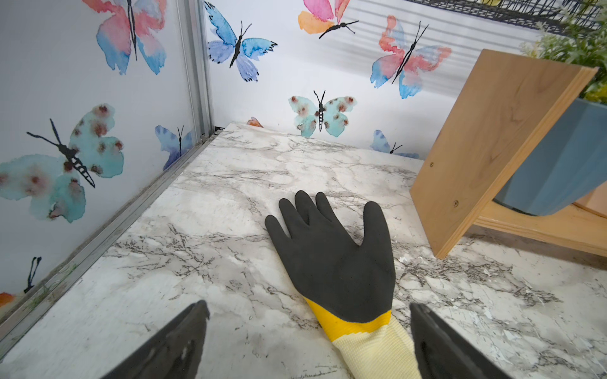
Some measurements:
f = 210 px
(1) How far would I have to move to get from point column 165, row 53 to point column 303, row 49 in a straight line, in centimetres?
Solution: 24.8 centimetres
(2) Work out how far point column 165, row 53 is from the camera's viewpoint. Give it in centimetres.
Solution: 36.0 centimetres
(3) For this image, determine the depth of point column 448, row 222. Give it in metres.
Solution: 0.279 metres
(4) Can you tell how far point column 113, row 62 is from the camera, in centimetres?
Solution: 28.1 centimetres
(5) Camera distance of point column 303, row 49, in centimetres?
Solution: 42.6 centimetres
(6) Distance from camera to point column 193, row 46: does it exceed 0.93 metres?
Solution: No
